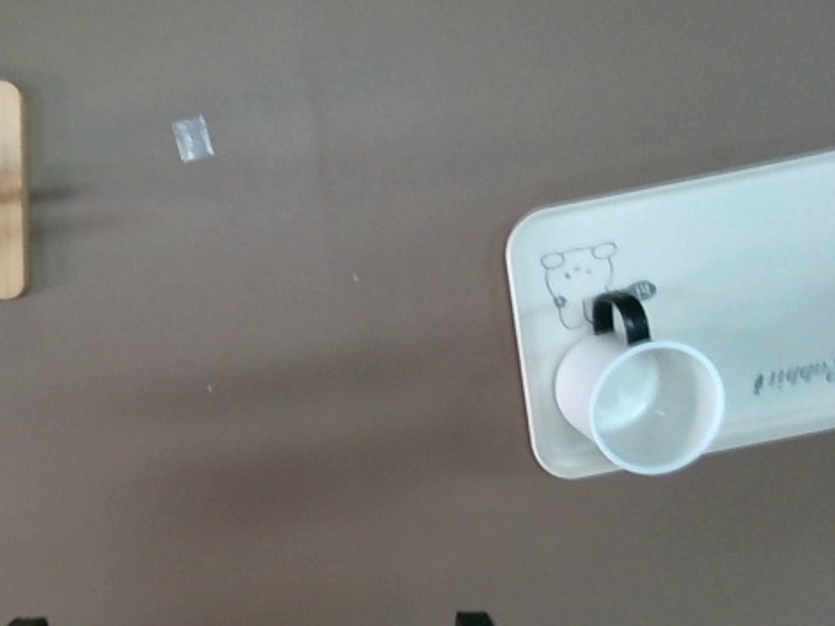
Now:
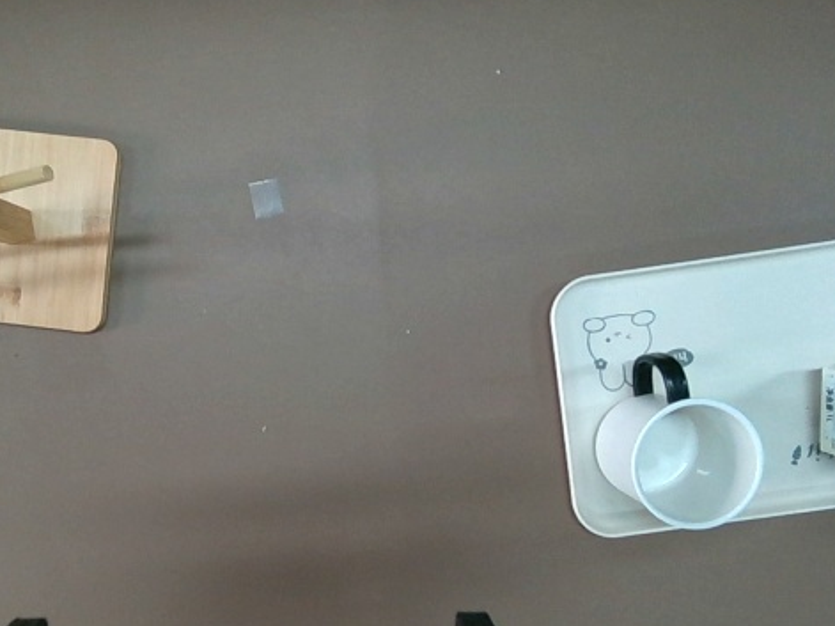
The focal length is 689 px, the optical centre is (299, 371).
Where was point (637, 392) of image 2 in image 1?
[598, 330]
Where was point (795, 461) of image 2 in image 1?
[756, 391]
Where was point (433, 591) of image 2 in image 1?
[394, 541]
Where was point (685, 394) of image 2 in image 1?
[645, 334]
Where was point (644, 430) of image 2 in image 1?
[604, 375]
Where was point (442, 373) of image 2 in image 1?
[394, 320]
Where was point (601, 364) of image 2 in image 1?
[561, 302]
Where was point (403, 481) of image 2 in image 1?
[358, 434]
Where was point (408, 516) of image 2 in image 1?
[365, 469]
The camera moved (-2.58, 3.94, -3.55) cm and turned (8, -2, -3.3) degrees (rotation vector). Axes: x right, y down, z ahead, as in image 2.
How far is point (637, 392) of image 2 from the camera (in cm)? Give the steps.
Same point in image 1: (598, 330)
Lens distortion: small
Corrected for the turn = (598, 330) rotated by (-8, 2, 3.3) degrees = (627, 445)
Parallax in y = 445 − 392 = 53 px
Pixels from centre = 445 − 371 = 74 px
Depth = (focal length × move down − pixels from centre × move ahead) ÷ parallax = (689 × 3.94 − 74 × (-3.55)) ÷ 53 = (2714.66 − (-262.7)) ÷ 53 = 2977.36 ÷ 53 = 56.2 cm
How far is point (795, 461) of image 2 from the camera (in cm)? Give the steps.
Same point in image 1: (756, 391)
Lens distortion: small
Corrected for the turn = (756, 391) rotated by (-8, 2, 3.3) degrees = (795, 518)
Parallax in y = 518 − 461 = 57 px
Pixels from centre = 518 − 371 = 147 px
Depth = (focal length × move down − pixels from centre × move ahead) ÷ parallax = (689 × 3.94 − 147 × (-3.55)) ÷ 57 = (2714.66 − (-521.85)) ÷ 57 = 3236.51 ÷ 57 = 56.8 cm
